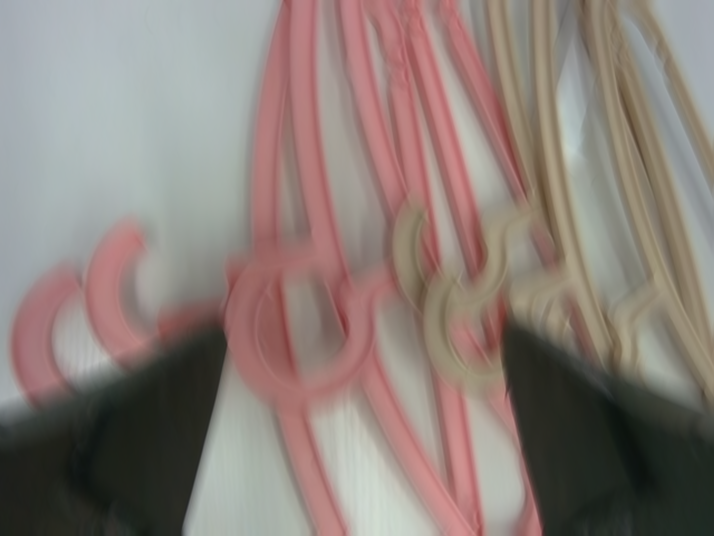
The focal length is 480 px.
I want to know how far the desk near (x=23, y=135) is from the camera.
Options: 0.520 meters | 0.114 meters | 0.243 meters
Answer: 0.243 meters
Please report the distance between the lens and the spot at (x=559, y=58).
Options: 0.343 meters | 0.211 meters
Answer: 0.343 meters
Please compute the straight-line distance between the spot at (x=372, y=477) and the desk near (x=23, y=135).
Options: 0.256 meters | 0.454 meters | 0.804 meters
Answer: 0.256 meters
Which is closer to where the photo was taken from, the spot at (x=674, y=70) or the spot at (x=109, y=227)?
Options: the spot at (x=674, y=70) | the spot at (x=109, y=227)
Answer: the spot at (x=109, y=227)
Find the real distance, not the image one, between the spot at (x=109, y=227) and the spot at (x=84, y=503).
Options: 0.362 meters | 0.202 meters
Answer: 0.202 meters
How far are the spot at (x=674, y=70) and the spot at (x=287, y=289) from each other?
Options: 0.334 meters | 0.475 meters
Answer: 0.334 meters
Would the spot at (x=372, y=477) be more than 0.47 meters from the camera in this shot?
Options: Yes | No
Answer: No
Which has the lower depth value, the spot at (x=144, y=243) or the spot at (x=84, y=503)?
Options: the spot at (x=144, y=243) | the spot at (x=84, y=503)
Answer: the spot at (x=84, y=503)
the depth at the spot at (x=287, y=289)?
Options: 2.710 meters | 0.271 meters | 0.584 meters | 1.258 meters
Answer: 0.271 meters
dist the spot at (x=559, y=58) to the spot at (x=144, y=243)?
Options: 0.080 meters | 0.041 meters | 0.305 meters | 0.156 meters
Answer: 0.305 meters
